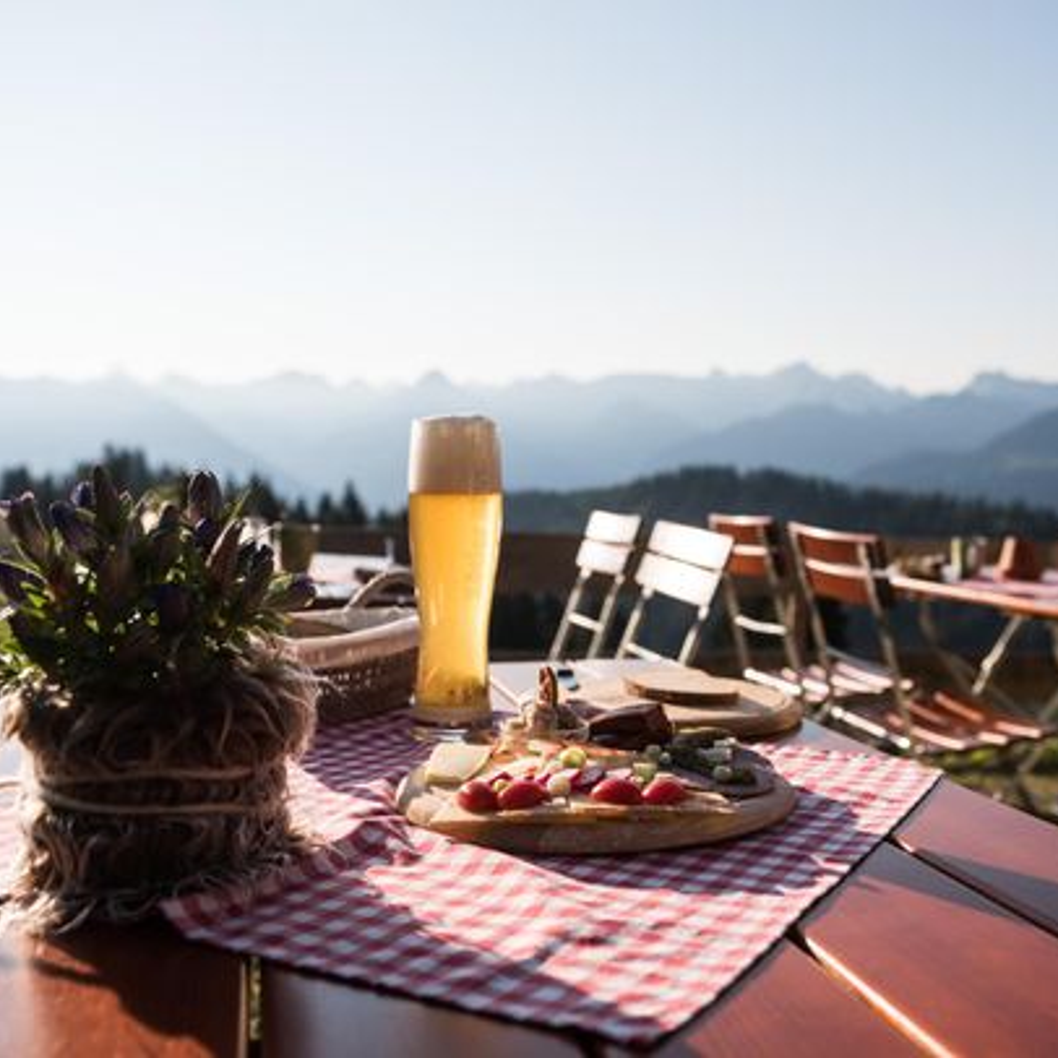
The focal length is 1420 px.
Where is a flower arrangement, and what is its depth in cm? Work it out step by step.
Location: (144, 697)
Edge pixels: (139, 504), (149, 910)
Span in the image = √((149 - 139)² + (910 - 504)²) = 406 px
Physical span ≈ 20.4 cm
Distance = focal length · physical span / span in the image = 1420 · 20.4 / 406 = 71.3 cm
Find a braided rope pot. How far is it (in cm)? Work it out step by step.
Location: (157, 790)
Edge pixels: (19, 863), (314, 707)
Span in the image = √((314 - 19)² + (863 - 707)²) = 334 px
Physical span ≈ 16.7 cm
Distance = focal length · physical span / span in the image = 1420 · 16.7 / 334 = 71.0 cm
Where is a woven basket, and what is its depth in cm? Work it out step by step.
Location: (360, 652)
Edge pixels: (334, 723), (392, 574)
Span in the image = √((392 - 334)² + (723 - 574)²) = 160 px
Physical span ≈ 12.1 cm
Distance = focal length · physical span / span in the image = 1420 · 12.1 / 160 = 107.4 cm
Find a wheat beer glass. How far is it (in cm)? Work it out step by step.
Location: (454, 566)
Edge pixels: (452, 738), (457, 415)
Span in the image = √((457 - 452)² + (738 - 415)²) = 323 px
Physical span ≈ 24.0 cm
Distance = focal length · physical span / span in the image = 1420 · 24.0 / 323 = 105.5 cm
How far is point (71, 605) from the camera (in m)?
0.705
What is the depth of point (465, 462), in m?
1.037
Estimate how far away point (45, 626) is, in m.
0.709
